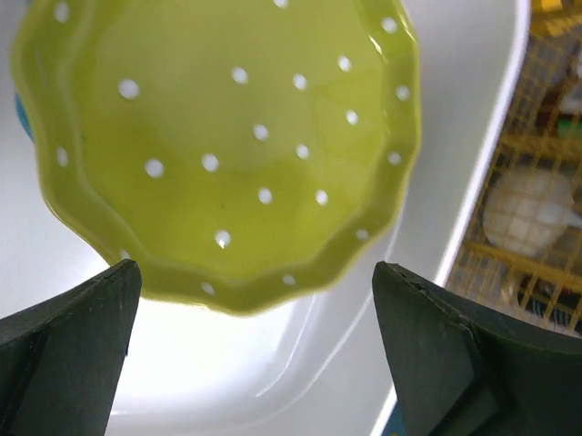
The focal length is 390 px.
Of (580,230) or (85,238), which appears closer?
(85,238)

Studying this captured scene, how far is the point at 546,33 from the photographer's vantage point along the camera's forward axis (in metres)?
0.313

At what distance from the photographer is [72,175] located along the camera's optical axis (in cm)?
15.0

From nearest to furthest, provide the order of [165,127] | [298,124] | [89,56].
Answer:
[89,56] → [165,127] → [298,124]

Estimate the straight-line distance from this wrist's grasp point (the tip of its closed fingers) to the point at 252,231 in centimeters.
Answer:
5.3

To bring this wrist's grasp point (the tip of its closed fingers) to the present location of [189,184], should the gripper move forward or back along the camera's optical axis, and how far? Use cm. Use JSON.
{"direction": "forward", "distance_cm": 3.1}

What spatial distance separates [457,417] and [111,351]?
3.66 inches

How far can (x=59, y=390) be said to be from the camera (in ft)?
0.269

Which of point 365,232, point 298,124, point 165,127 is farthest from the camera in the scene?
point 365,232

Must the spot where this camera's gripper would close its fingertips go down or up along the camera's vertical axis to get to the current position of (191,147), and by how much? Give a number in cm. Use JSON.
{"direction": "up", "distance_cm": 5.1}

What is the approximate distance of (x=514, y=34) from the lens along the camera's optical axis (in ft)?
0.664

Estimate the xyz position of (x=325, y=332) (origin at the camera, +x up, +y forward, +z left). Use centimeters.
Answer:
(-8.3, 28.4, -2.4)

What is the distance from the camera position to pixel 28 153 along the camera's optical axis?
191mm

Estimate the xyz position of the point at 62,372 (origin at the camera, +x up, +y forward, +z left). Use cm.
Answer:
(-3.4, 8.3, 5.0)

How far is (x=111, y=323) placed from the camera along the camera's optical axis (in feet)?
0.367

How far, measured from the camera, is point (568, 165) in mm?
256

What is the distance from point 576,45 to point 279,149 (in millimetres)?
295

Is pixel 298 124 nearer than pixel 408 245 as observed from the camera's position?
Yes

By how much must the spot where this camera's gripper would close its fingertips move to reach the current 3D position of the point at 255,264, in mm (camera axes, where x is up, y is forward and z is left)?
(-6, 53, 7)

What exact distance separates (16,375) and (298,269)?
0.510 feet

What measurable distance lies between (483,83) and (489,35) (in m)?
0.023

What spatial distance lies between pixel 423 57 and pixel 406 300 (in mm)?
172

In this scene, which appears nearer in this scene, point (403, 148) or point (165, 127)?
point (165, 127)

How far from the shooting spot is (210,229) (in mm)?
188

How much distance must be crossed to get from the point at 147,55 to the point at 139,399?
0.216 meters

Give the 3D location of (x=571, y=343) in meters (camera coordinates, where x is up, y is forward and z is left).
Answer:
(-0.021, 0.068, -0.047)

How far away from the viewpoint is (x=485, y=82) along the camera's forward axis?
0.699 feet
